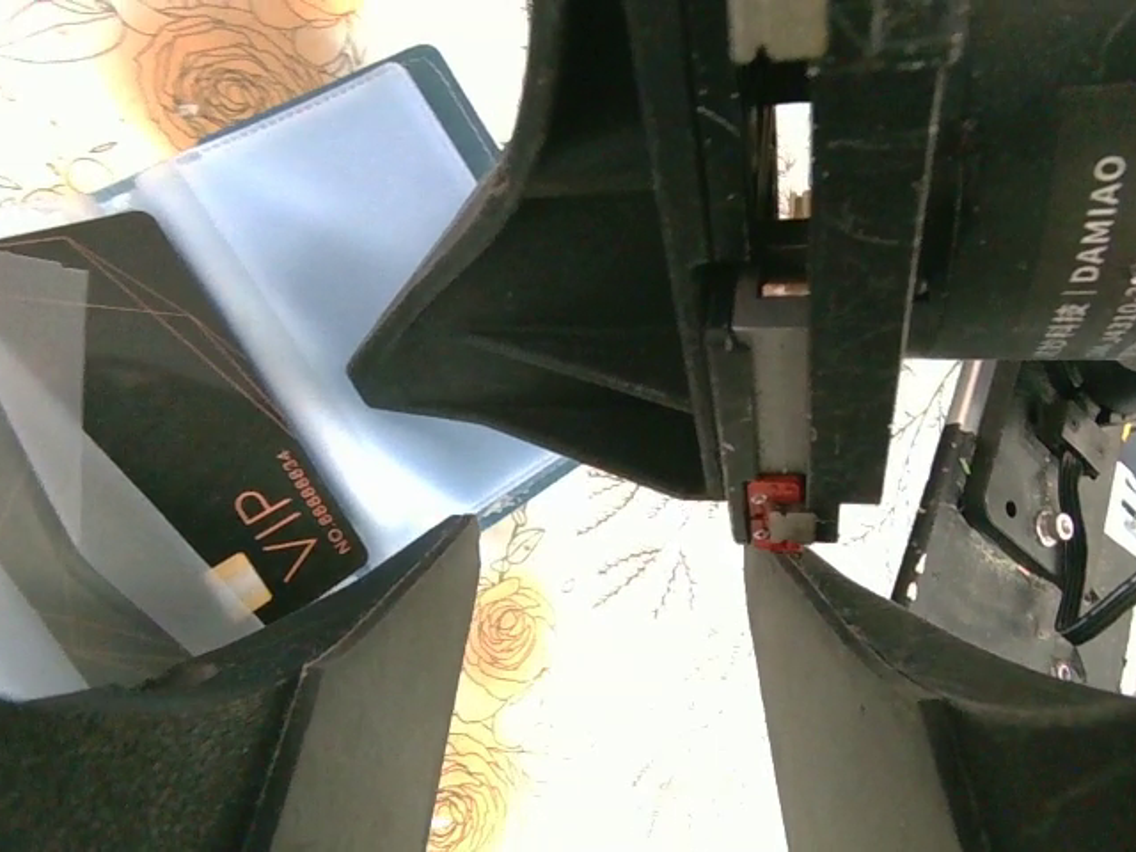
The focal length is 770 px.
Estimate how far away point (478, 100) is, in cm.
20.5
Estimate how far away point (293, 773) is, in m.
0.065
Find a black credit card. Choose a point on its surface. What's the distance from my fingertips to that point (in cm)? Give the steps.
Where the fingertips would meet: at (612, 530), depth ≈ 14.9 cm
Black credit card: at (183, 418), depth ≈ 14.7 cm
Ahead = object depth − fingertip depth = 14.7 − 14.9 = -0.2 cm
Right of the fingertips ≈ -8.3 cm
Down from the fingertips ≈ -2.2 cm
Distance = √(ahead² + right² + down²) = √((-0.2)² + (-8.3)² + (-2.2)²) = 8.6 cm
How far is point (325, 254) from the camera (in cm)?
16.5
